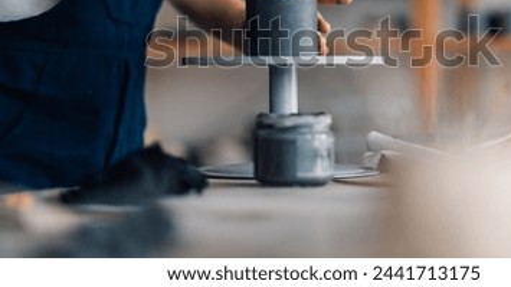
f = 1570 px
As for the dark cloth on table at column 138, row 180 and the spot at column 452, row 33, the farther away is the spot at column 452, row 33.
Measured from the camera, the spot at column 16, row 78 is 1.85 m away.
Straight-line distance, the spot at column 16, row 78 to the dark cloth on table at column 138, row 180: 0.39 m.
In this image, the depth of the spot at column 192, row 186 is roughly 1.54 m.
The distance separating the spot at column 452, row 33 and the spot at column 239, row 179 is roughly 1.58 m.
The distance from the camera to the spot at column 239, row 179 is 1.60 m.
